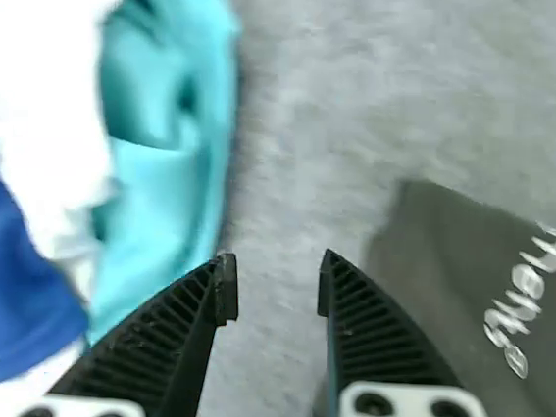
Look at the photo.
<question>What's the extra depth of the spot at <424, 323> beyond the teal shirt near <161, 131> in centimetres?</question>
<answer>Around 3.8 centimetres, I think.</answer>
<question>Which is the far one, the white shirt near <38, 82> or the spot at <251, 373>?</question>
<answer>The farther one is the spot at <251, 373>.</answer>
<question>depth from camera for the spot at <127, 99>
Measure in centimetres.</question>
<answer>Estimated at 18.0 centimetres.</answer>
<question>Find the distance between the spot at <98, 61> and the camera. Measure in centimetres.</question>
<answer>Roughly 17.6 centimetres.</answer>
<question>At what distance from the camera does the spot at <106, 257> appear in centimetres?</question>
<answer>19.6 centimetres.</answer>
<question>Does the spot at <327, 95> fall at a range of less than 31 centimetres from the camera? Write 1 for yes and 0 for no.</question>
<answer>1</answer>
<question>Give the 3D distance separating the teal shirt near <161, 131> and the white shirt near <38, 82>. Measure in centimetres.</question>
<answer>Somewhere around 5.4 centimetres.</answer>
